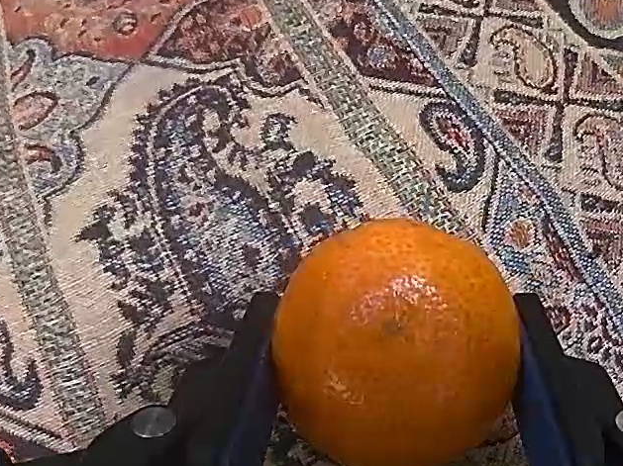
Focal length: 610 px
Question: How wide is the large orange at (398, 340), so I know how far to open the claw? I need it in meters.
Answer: 0.041

